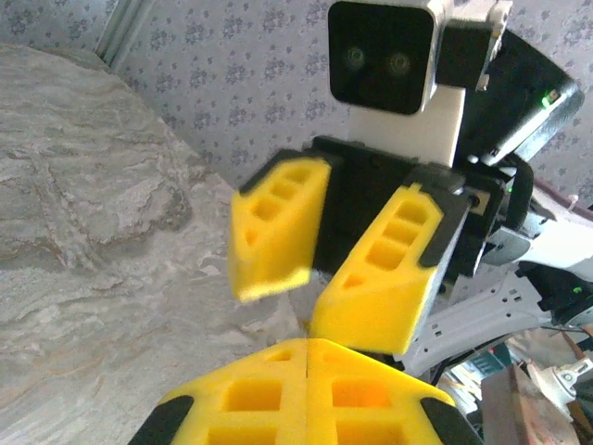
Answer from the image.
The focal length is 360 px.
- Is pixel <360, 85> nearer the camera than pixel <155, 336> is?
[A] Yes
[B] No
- A
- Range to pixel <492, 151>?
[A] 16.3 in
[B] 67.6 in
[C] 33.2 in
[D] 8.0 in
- D
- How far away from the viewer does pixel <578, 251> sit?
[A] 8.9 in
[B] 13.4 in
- B
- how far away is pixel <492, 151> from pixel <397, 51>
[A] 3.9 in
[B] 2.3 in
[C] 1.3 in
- A
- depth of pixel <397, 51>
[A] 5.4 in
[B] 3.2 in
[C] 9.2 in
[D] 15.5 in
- A
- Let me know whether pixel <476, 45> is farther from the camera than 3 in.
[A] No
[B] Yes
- B
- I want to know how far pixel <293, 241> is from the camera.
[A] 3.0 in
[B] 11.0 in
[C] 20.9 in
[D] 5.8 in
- D
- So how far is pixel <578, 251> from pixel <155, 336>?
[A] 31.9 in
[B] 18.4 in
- B
